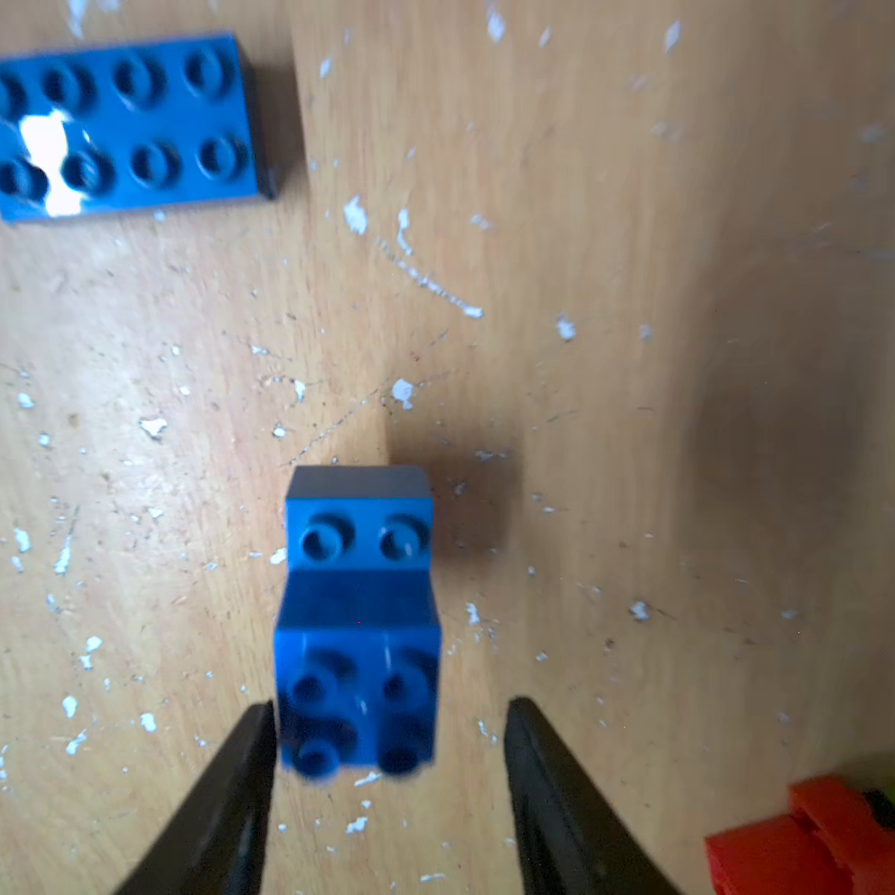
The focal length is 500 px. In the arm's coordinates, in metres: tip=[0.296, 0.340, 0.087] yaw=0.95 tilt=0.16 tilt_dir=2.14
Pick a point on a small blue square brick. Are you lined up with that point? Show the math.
Small blue square brick: pixel (359, 699)
Going straight down, the gripper lands at: (380, 729)
Gap right in the image: about -0.004 m
Gap up in the image: about 0.007 m
Image right, in the arm's axes = (cos(yaw), sin(yaw)) = (cos(0.95), sin(0.95)) = (0.582, 0.813)
Image up, in the arm's axes = (-sin(yaw), cos(yaw)) = (-0.813, 0.582)
Move = gap right * image right + gap up * image up = -0.004 * (0.582, 0.813) + 0.007 * (-0.813, 0.582) = (-0.008, 0.001) m
Goal = tip + move = (0.296, 0.340) + (-0.008, 0.001) = (0.288, 0.341) m
Length of the move = sqrt((-0.008)^2 + 0.001^2) = 0.008 m
Lined up (within 0.02 m)? 0.008 < 0.02, so yes
